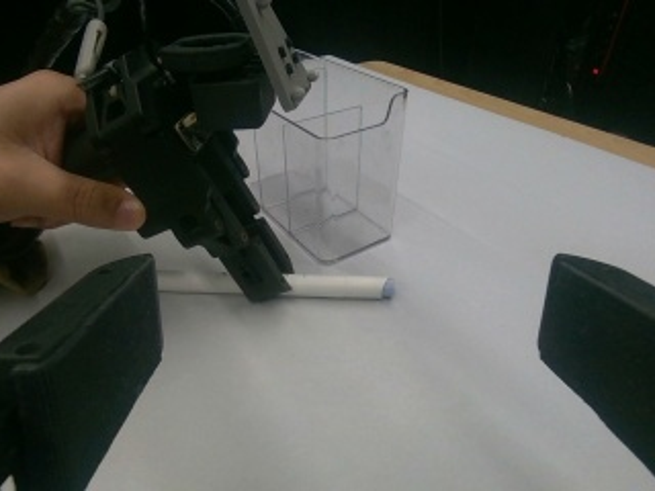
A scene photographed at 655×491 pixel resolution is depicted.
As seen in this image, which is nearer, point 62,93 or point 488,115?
point 62,93

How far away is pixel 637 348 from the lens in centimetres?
7.3

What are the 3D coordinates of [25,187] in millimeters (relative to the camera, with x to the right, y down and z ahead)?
(-134, -26, 189)

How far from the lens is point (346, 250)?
0.957 ft

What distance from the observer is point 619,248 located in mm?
307

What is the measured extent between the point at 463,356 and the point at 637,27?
212.8 cm

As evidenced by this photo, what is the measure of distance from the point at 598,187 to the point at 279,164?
0.879 ft

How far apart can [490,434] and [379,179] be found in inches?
5.86

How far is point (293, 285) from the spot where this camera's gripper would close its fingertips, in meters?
0.149

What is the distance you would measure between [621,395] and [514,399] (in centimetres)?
14.6

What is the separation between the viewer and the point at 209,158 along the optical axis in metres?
0.235

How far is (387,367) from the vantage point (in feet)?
0.730

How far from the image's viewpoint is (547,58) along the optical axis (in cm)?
180.4

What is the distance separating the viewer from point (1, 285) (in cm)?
26.2

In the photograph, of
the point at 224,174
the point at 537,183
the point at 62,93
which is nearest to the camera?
the point at 62,93

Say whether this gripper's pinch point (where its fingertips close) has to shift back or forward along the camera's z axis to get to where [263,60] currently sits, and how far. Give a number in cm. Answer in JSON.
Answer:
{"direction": "forward", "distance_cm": 5.7}

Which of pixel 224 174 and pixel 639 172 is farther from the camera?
pixel 639 172

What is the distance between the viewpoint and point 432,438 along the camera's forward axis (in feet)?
0.629

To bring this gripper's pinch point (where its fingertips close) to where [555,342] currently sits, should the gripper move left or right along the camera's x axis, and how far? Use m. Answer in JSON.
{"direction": "right", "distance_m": 0.043}

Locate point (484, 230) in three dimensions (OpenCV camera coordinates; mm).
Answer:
(111, -11, 323)

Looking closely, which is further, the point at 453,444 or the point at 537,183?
the point at 537,183

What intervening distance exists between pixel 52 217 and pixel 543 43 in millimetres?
1974

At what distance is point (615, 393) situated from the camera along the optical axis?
0.254 ft

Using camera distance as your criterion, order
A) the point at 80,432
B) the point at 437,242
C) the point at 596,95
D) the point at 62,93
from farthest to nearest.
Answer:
the point at 596,95, the point at 437,242, the point at 62,93, the point at 80,432

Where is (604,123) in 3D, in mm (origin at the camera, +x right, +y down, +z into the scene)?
(1188, -524, 1970)

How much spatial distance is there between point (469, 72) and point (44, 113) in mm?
1731

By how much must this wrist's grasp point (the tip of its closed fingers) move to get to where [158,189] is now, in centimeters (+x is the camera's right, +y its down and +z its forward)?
(-7.3, -3.0, 6.9)
